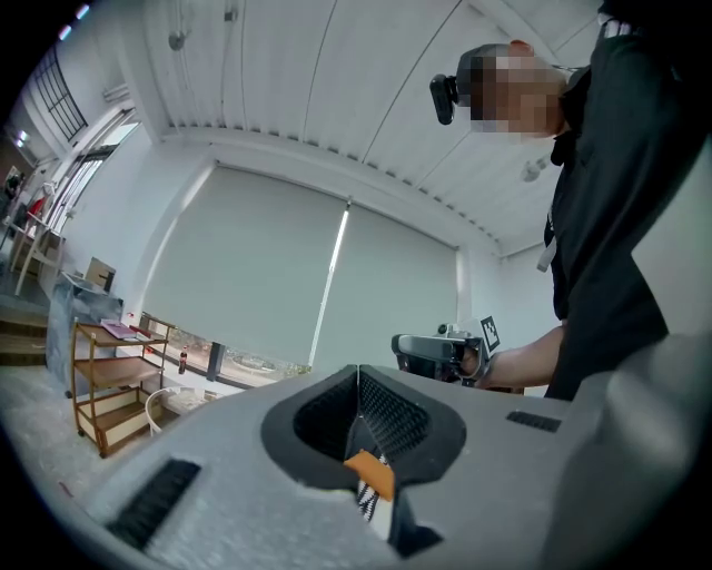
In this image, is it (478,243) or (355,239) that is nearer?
(355,239)

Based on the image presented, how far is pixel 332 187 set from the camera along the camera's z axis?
1.723 meters

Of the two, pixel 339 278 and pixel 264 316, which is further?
pixel 339 278

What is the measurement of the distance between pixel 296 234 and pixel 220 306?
94.5 centimetres

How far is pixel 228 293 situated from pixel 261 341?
19.59 inches

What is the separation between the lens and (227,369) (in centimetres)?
118.4

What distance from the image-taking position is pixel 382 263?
177.2 centimetres

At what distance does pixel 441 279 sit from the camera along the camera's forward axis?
6.599ft

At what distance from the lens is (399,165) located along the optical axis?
1585 mm

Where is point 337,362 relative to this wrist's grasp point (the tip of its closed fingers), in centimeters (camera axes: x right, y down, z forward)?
(-16.7, 64.5, 127.2)

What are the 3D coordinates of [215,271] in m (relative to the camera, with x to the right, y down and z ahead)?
(-1.232, -0.104, 1.215)

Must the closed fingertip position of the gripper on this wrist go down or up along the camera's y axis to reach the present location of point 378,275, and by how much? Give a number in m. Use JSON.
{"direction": "up", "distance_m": 0.130}

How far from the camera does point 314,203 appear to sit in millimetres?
1683

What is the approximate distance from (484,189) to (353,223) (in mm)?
1639

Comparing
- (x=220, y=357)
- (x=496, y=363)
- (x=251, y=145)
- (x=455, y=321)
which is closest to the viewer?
(x=496, y=363)

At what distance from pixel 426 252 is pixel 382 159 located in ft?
4.024

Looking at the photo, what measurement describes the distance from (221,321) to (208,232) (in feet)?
2.822

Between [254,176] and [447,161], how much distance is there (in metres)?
2.112

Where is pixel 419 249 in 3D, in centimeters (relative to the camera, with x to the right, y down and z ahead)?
(80.7, -41.6, 200.6)

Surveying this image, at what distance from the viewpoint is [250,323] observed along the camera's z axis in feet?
4.036

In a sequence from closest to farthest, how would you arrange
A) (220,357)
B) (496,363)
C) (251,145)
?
(496,363)
(220,357)
(251,145)

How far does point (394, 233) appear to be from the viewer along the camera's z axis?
1933 millimetres

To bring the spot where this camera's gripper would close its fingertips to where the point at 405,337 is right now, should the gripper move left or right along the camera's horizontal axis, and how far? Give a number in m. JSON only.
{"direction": "right", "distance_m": 0.055}

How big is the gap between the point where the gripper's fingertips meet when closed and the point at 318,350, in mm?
1393

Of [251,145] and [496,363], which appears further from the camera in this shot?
[251,145]

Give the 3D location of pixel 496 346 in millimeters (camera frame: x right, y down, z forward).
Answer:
(228, 104, 214)

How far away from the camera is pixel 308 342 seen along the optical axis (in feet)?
4.425
